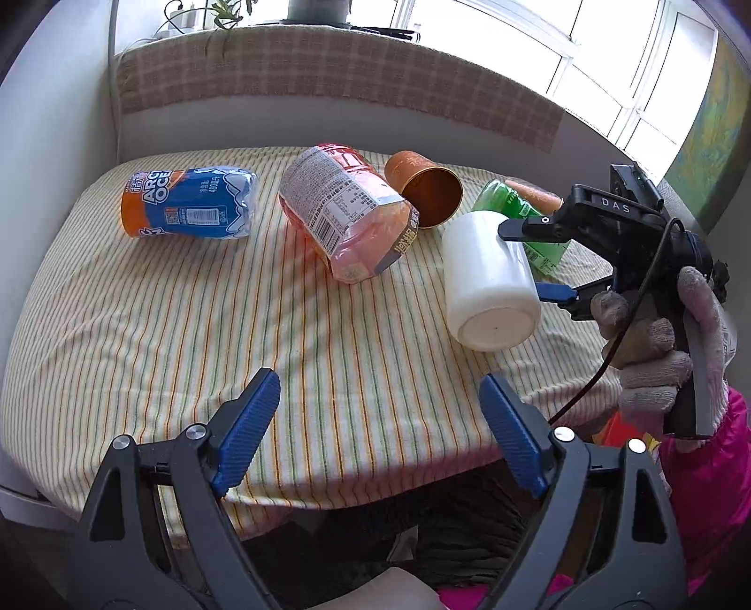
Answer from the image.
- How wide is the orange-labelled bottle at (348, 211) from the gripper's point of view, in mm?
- Something like 69 mm.
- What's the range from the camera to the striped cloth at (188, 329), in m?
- It's about 0.176 m away.
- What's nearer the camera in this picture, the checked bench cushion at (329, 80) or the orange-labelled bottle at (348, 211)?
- The nearer one is the orange-labelled bottle.
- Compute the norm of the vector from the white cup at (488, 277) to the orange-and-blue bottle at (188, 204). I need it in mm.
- Looks like 233 mm.
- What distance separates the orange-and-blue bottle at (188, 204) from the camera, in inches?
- Close to 7.4 in.
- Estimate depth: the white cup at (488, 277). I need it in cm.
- Roughly 17.9 cm from the viewpoint.
